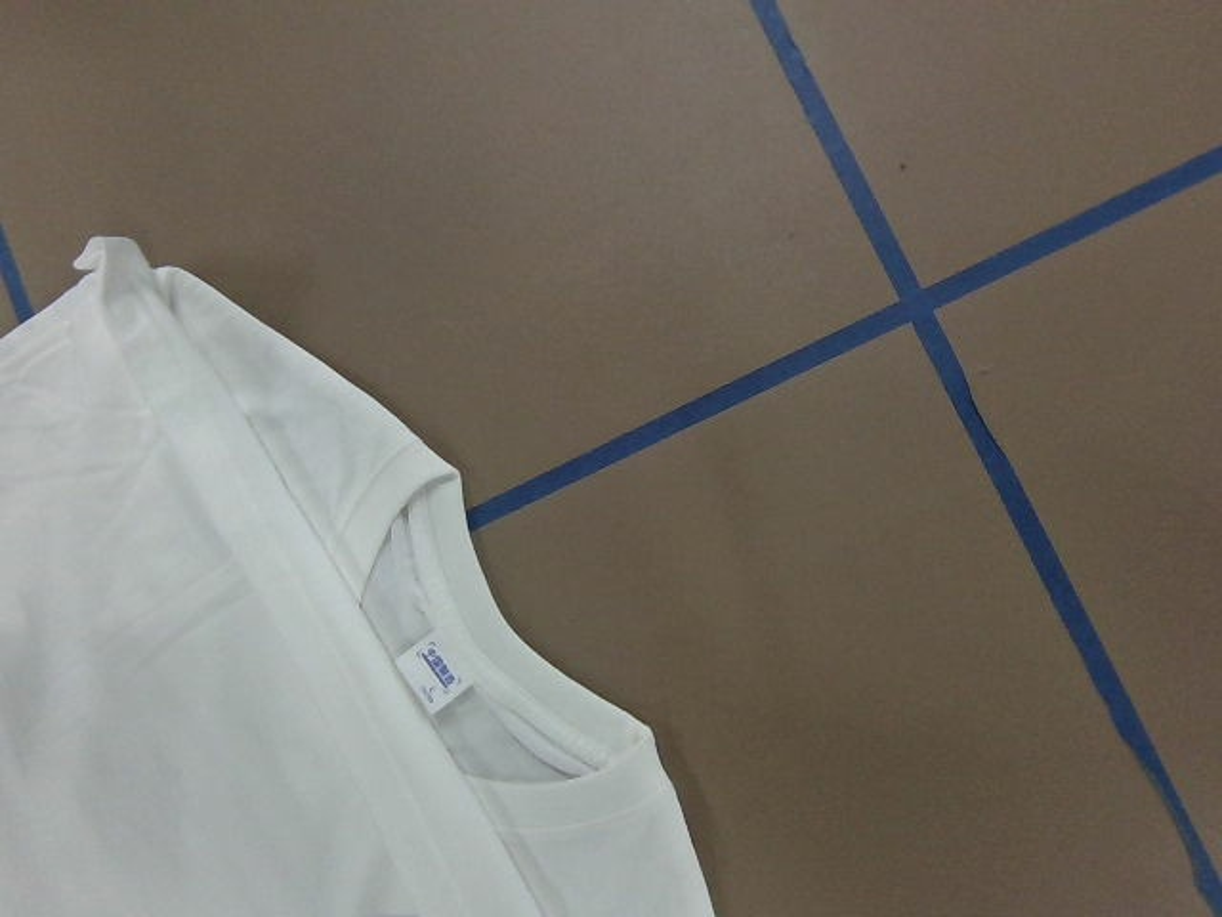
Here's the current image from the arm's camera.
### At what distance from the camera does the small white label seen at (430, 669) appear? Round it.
approximately 40 centimetres

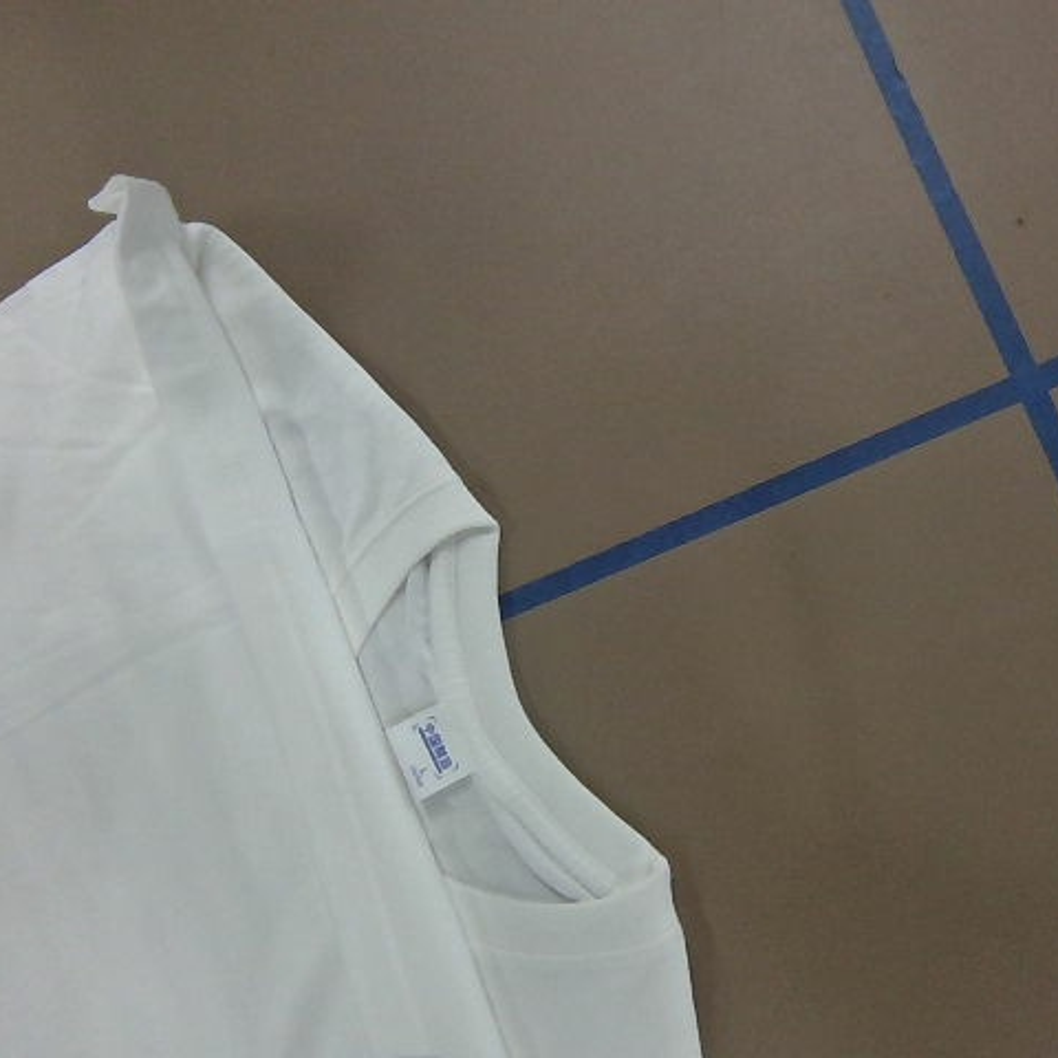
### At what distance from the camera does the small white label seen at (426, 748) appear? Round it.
approximately 39 centimetres

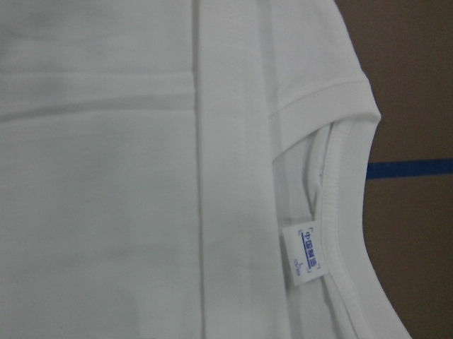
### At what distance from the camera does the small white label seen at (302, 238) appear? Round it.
approximately 18 centimetres

